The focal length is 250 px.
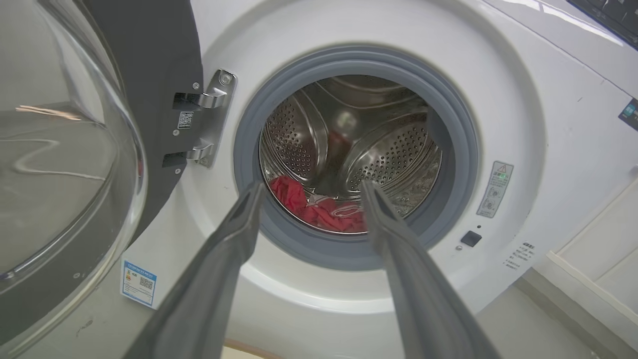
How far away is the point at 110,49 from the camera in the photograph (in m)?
0.187

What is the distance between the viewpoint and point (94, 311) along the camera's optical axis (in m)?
0.495

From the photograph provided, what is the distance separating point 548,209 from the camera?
0.321 metres

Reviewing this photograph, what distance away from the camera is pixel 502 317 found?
1040 millimetres

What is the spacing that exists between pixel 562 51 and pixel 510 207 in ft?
0.665

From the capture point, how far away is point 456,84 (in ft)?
0.957

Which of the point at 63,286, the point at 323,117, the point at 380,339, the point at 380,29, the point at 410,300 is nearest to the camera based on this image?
the point at 410,300

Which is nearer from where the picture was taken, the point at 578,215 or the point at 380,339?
the point at 578,215

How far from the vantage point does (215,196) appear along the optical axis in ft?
1.308

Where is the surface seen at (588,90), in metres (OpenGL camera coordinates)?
(0.305, 0.093, -0.261)

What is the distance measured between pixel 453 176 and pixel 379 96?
387 millimetres

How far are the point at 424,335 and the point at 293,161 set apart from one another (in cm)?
74.3

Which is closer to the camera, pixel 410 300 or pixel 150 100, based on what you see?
pixel 410 300

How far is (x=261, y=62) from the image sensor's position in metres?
0.311

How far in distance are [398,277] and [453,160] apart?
31.8cm

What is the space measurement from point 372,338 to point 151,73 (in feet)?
1.772

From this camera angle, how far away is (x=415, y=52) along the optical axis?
283 mm

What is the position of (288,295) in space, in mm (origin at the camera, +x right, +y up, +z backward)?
(-52, -225, -452)

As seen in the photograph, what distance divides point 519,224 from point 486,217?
4.0 cm

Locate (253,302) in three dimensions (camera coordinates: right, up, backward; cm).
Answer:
(-11.8, -24.5, -46.4)

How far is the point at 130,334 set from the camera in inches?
19.21

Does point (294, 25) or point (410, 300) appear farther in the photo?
point (294, 25)

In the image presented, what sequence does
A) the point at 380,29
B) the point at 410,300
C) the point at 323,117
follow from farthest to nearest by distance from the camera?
the point at 323,117, the point at 380,29, the point at 410,300
